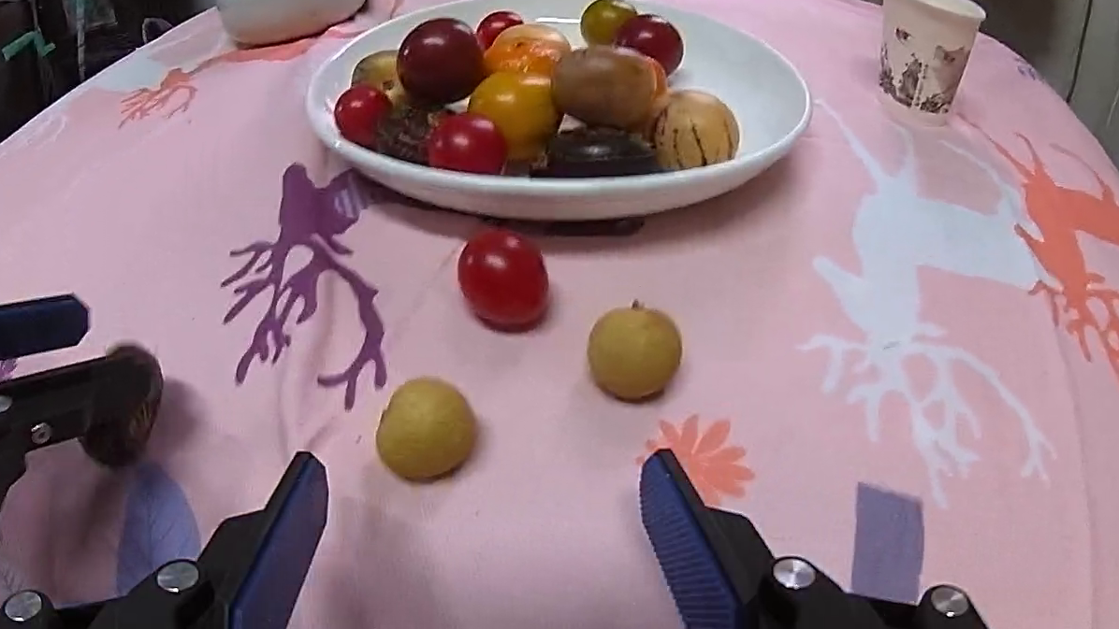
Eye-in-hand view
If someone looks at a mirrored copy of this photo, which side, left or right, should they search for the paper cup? left
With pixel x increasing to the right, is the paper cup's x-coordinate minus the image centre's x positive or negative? positive
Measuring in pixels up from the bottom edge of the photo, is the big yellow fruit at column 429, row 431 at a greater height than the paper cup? no
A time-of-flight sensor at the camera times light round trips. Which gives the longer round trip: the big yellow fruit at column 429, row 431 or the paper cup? the paper cup
